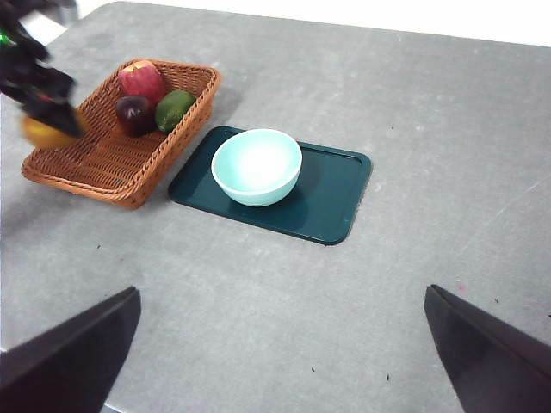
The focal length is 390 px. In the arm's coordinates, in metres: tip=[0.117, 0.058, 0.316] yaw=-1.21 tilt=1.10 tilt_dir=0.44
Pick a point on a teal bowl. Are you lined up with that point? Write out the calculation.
Teal bowl: at (256, 166)
Where the gripper would land if lowered vertically: below the picture
Offset right in the picture ≈ -0.078 m
Offset up in the picture ≈ 0.350 m
Picture right, in the arm's axes = (cos(yaw), sin(yaw)) = (cos(-1.21), sin(-1.21)) = (0.353, -0.936)
Picture up, in the arm's axes = (-sin(yaw), cos(yaw)) = (0.936, 0.353)
Move = offset right * picture right + offset up * picture up = -0.078 * (0.353, -0.936) + 0.350 * (0.936, 0.353) = (0.300, 0.197) m
Target = tip + move = (0.117, 0.058) + (0.300, 0.197) = (0.417, 0.255) m
Distance to move = sqrt(0.300^2 + 0.197^2) = 0.359 m
Lined up (within 0.02 m)? 0.359 >= 0.02, so no
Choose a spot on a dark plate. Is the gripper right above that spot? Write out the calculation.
Dark plate: at (331, 194)
Where the gripper would land if lowered vertically: below the picture
Offset right in the picture ≈ 0.025 m
Offset up in the picture ≈ 0.307 m
Picture right, in the arm's axes = (cos(yaw), sin(yaw)) = (cos(-1.21), sin(-1.21)) = (0.353, -0.936)
Picture up, in the arm's axes = (-sin(yaw), cos(yaw)) = (0.936, 0.353)
Move = offset right * picture right + offset up * picture up = 0.025 * (0.353, -0.936) + 0.307 * (0.936, 0.353) = (0.296, 0.085) m
Target = tip + move = (0.117, 0.058) + (0.296, 0.085) = (0.413, 0.143) m
Distance to move = sqrt(0.296^2 + 0.085^2) = 0.308 m
Lined up (within 0.02 m)? 0.308 >= 0.02, so no
